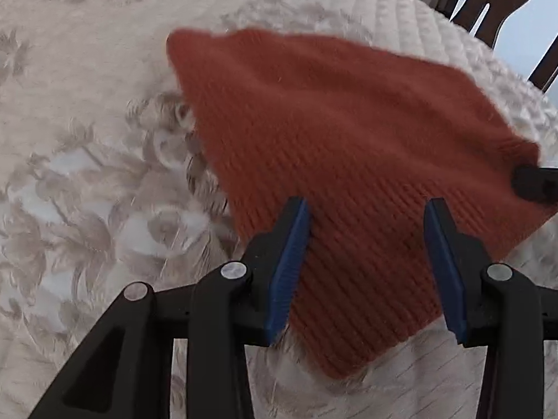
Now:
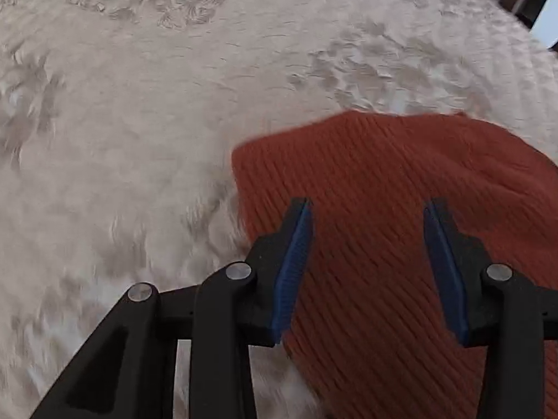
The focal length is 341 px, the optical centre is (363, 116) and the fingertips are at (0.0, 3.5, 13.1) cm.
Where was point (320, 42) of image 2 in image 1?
[229, 9]
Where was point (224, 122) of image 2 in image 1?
[155, 58]
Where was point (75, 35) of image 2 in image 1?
[38, 16]
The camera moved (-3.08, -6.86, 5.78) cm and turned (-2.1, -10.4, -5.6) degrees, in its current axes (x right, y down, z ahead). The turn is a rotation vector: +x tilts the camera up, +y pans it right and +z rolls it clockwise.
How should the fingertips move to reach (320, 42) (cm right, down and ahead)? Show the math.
Match in image 1: (229, 9)
Lens distortion: too large to triangulate
Depth ≈ 26.3 cm
Right of the camera = (x - centre x) * depth / focal length = (320 - 363) * 26.3 / 341 = -3.3 cm
Down from the camera = (y - centre y) * depth / focal length = (42 - 116) * 26.3 / 341 = -5.7 cm
Offset = (right, down, depth) - fingertips = (-3.3, -5.7, 26.3) - (0.0, 3.5, 13.1) = (-3.3, -9.2, 13.2) cm
If I closed now, would that point be between the fingertips? no
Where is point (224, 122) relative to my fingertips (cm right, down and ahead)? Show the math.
Match in image 1: (155, 58)
Lens distortion: too large to triangulate
Depth ≈ 18.3 cm
Right of the camera ≈ -7.9 cm
Down from the camera ≈ 0.4 cm
Offset = (right, down, depth) - fingertips = (-7.9, 0.4, 18.3) - (0.0, 3.5, 13.1) = (-7.9, -3.1, 5.2) cm
If I closed now, would that point be between the fingertips? no
